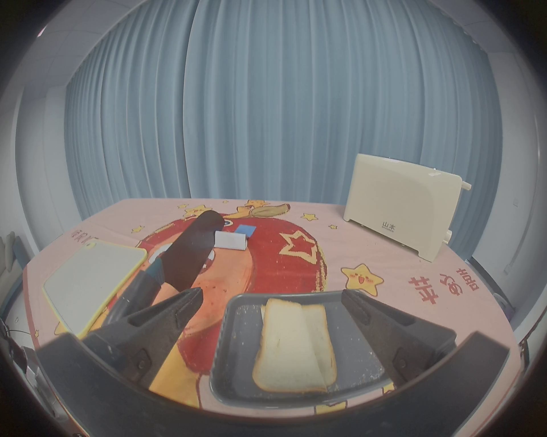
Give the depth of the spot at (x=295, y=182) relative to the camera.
around 89 centimeters
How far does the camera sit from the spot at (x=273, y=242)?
around 26 centimeters
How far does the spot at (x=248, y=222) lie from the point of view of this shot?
around 33 centimeters
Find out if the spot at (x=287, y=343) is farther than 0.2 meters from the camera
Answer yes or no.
no
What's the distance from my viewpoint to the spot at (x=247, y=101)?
around 71 centimeters
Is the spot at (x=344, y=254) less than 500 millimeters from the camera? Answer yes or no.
yes
